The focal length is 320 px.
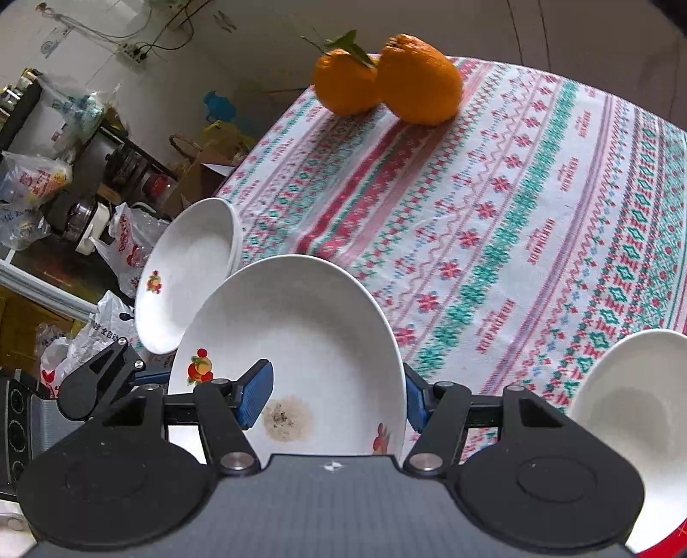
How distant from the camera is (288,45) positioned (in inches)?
41.20

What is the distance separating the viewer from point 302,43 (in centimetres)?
100.3

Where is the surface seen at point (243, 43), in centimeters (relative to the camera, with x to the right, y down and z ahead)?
(-42.6, -119.7, 112.8)

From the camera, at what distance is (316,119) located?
35.9 centimetres

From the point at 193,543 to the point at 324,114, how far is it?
41.6 cm

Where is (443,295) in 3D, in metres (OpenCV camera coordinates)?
(0.075, 0.001, 0.209)

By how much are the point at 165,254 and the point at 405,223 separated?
29.6 centimetres

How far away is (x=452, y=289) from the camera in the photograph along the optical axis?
0.680 feet

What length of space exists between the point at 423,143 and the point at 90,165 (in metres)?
1.672

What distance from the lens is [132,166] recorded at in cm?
122.1

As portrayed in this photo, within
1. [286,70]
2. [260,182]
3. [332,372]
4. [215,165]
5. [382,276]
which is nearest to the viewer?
[332,372]

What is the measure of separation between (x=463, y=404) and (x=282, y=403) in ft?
0.366

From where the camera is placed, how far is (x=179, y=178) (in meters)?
1.271

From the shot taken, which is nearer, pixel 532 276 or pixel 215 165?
pixel 532 276

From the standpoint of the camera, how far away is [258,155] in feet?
1.279

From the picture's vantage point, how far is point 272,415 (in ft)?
0.555

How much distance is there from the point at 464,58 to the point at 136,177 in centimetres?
146.8

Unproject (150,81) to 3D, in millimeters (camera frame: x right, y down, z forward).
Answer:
(-947, -1113, 1185)

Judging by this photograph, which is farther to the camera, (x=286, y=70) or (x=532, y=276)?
(x=286, y=70)

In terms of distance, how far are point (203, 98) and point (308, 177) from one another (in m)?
1.509

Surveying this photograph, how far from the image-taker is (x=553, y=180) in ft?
0.629

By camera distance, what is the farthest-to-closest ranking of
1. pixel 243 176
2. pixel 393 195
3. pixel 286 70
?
1. pixel 286 70
2. pixel 243 176
3. pixel 393 195

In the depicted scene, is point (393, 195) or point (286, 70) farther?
point (286, 70)
